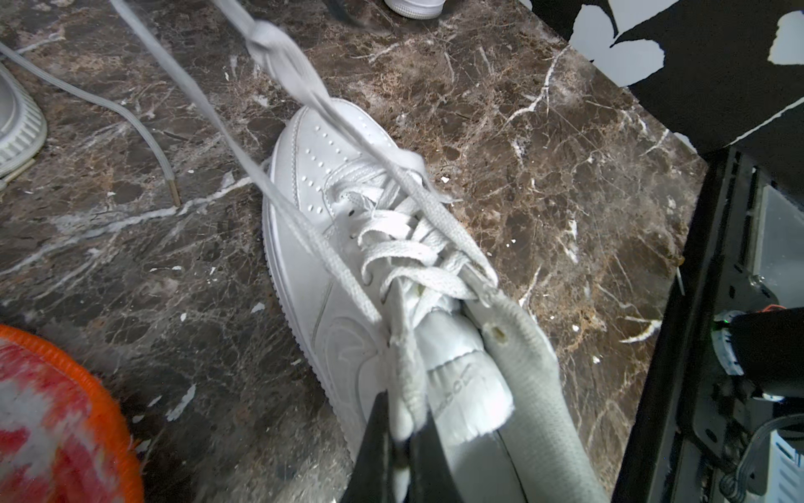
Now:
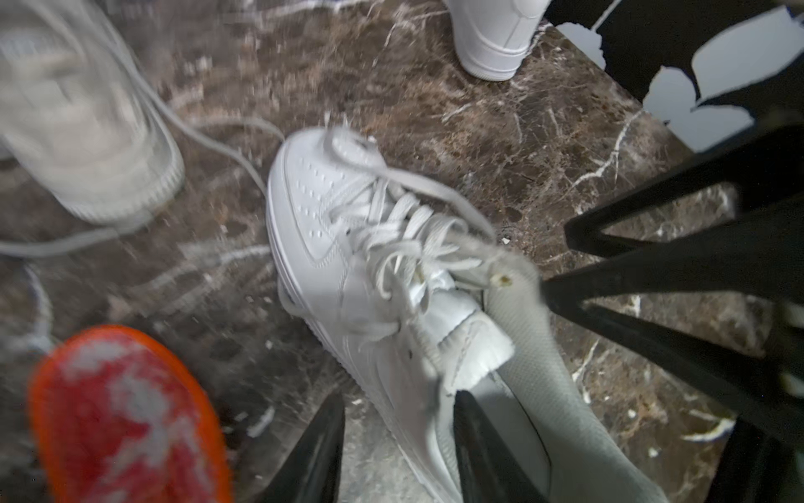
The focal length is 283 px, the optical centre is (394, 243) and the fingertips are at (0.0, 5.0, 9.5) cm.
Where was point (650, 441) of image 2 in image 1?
[593, 350]
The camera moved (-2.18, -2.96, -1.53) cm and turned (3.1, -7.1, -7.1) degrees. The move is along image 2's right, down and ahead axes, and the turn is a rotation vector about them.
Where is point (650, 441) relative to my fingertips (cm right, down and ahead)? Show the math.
Same point in image 1: (593, 350)
Lens distortion: small, but non-square pixels can throw off triangulation
Depth by eye ≈ 21.9 cm
Right of the camera ≈ 19.9 cm
Down from the camera ≈ 14.4 cm
From the fingertips = (right, down, depth) - fingertips = (19.9, 14.4, 21.9) - (0.0, 5.0, 9.5) = (19.9, 9.4, 12.4) cm
Between the fingers? no
